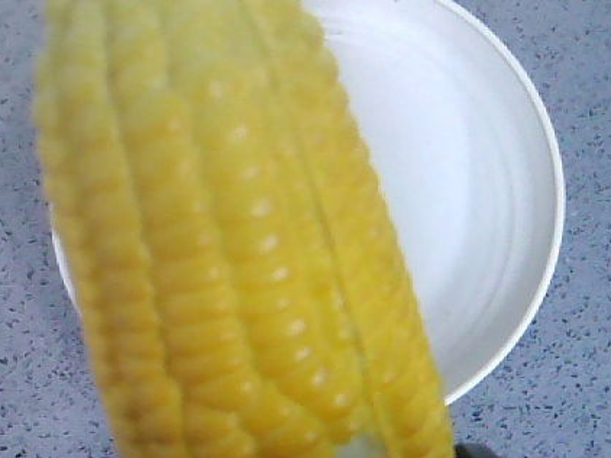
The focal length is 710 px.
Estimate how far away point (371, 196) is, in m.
0.093
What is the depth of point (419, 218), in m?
0.292
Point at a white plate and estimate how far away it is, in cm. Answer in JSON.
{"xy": [448, 107], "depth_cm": 29.7}
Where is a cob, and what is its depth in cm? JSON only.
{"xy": [267, 380], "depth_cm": 8.4}
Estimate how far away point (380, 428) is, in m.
0.089
